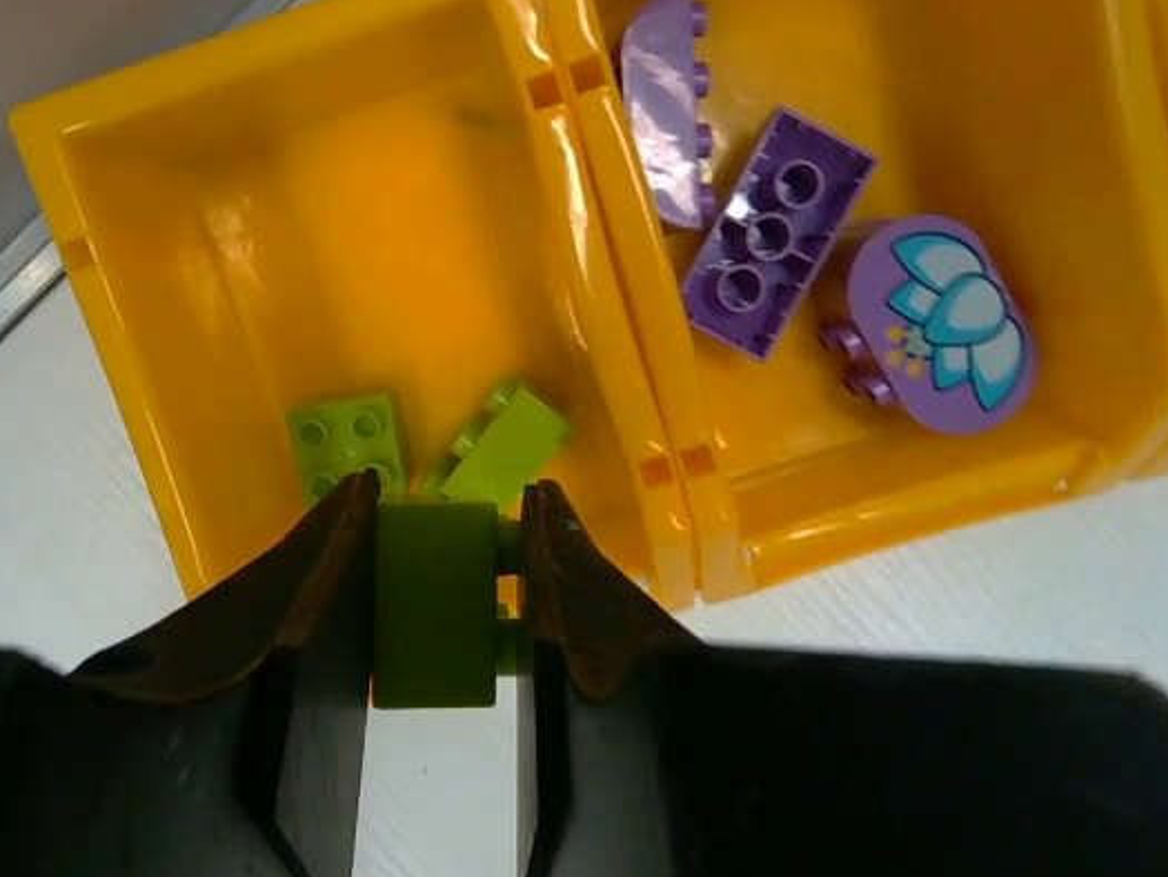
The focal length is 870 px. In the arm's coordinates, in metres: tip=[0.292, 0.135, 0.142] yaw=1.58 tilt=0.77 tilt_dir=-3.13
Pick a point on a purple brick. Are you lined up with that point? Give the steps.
Purple brick: at (759, 259)
Spot straight below the gripper: (439, 499)
Offset right in the picture ≈ 0.084 m
Offset up in the picture ≈ 0.045 m
Picture right, in the arm's axes = (cos(yaw), sin(yaw)) = (cos(1.58), sin(1.58)) = (-0.009, 1.000)
Picture up, in the arm's axes = (-sin(yaw), cos(yaw)) = (-1.000, -0.009)
Move = offset right × picture right + offset up × picture up = 0.084 × (-0.009, 1.000) + 0.045 × (-1.000, -0.009) = (-0.046, 0.084) m
Target = tip + move = (0.292, 0.135) + (-0.046, 0.084) = (0.246, 0.219) m
Distance to move = √((-0.046)² + 0.084²) = 0.096 m
Lined up (within 0.02 m)? 0.096 ≥ 0.02, so no
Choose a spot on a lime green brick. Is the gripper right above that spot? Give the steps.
Lime green brick: at (343, 437)
Spot straight below the gripper: (439, 499)
Offset right in the picture ≈ -0.033 m
Offset up in the picture ≈ -0.007 m, after correcting for the viewing angle (in raw pixels, the point is above the landing spot)
Picture right, in the arm's axes = (cos(yaw), sin(yaw)) = (cos(1.58), sin(1.58)) = (-0.009, 1.000)
Picture up, in the arm's axes = (-sin(yaw), cos(yaw)) = (-1.000, -0.009)
Move = offset right × picture right + offset up × picture up = -0.033 × (-0.009, 1.000) + (-0.007) × (-1.000, -0.009) = (0.007, -0.033) m
Target = tip + move = (0.292, 0.135) + (0.007, -0.033) = (0.299, 0.102) m
Distance to move = √(0.007² + (-0.033)²) = 0.034 m
Lined up (within 0.02 m)? 0.034 ≥ 0.02, so no
